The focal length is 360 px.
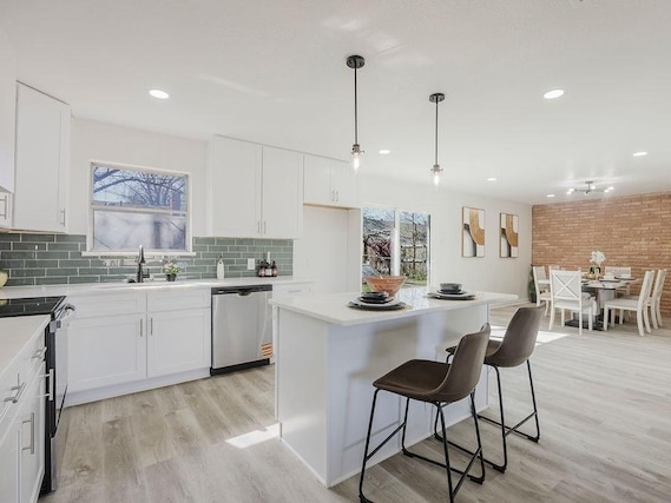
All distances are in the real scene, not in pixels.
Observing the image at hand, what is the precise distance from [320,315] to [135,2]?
1757 millimetres

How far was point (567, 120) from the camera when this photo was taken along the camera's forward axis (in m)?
3.12

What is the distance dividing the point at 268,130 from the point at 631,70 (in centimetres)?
287

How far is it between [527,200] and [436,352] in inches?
269

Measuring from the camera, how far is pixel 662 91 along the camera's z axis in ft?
8.21

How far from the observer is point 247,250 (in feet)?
13.9

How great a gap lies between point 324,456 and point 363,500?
0.92 ft

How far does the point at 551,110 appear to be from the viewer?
2903mm

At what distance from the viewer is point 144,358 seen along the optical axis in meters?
3.14

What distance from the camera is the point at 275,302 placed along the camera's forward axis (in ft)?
7.16

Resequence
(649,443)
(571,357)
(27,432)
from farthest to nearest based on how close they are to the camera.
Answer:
1. (571,357)
2. (649,443)
3. (27,432)

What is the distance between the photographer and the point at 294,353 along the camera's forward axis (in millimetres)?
2161

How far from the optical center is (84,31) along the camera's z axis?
2.00m

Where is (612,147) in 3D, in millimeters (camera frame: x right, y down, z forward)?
(3088, -1153, 3829)

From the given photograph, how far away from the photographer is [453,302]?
7.09 ft

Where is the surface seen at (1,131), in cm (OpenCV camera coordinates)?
(-178, -64, 198)

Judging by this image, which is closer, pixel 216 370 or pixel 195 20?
pixel 195 20

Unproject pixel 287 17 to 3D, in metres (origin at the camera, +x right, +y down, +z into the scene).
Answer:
(-0.24, -1.20, 1.84)

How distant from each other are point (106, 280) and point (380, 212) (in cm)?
387

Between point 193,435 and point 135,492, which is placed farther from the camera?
point 193,435

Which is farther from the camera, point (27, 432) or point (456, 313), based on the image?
point (456, 313)

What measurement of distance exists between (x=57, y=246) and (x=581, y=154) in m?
5.59

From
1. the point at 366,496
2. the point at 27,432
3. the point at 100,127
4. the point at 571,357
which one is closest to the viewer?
the point at 27,432
